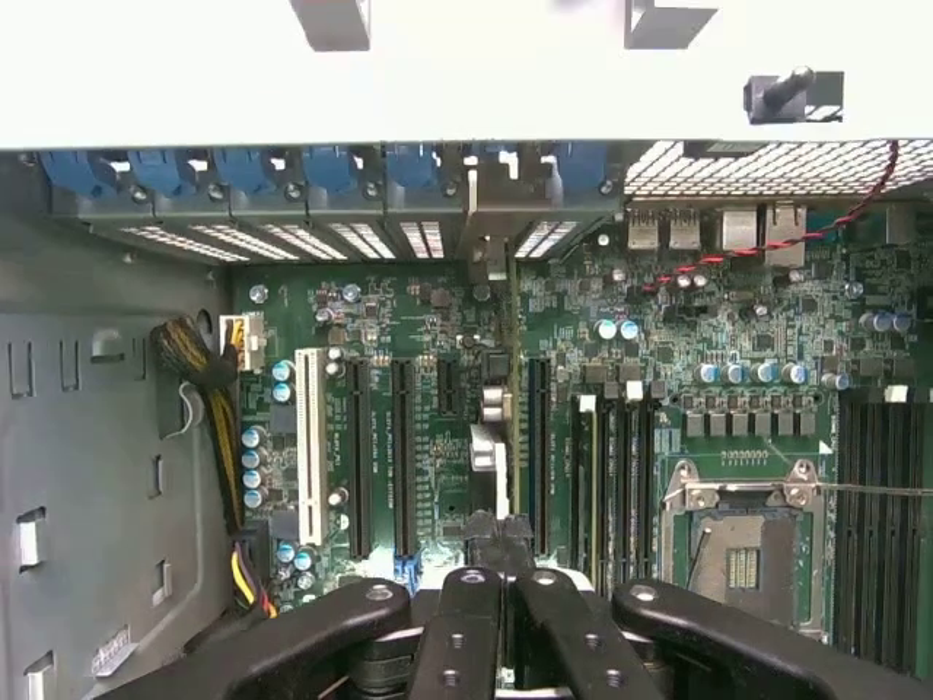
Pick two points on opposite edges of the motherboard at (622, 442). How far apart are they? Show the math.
Physical size ≈ 31.0 cm
Endpoints: (242, 442), (922, 442)
Size in the image = 922 − 242 = 680 px
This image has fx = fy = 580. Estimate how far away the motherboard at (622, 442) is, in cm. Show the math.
Depth = focal length × physical size ÷ size in the image = 580 × 31.0 ÷ 680 = 26.4 cm
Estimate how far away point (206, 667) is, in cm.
8.0
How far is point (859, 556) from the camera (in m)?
0.27
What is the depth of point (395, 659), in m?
0.10
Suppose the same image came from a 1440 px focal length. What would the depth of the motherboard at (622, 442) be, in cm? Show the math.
Depth = focal length × physical size ÷ size in the image = 1440 × 31.0 ÷ 680 = 65.6 cm
